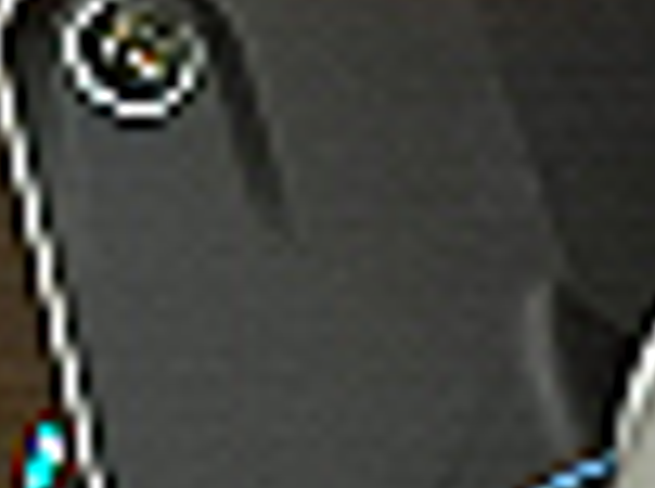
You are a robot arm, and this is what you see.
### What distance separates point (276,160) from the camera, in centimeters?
The camera is 50.0 cm from point (276,160).

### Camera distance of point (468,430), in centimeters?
Approximately 47.5 cm.

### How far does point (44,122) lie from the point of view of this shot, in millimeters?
That's 476 mm.

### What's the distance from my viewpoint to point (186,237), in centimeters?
Point (186,237) sits about 47.7 cm away.

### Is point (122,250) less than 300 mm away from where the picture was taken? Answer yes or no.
No.

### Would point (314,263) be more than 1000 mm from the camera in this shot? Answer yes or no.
No.

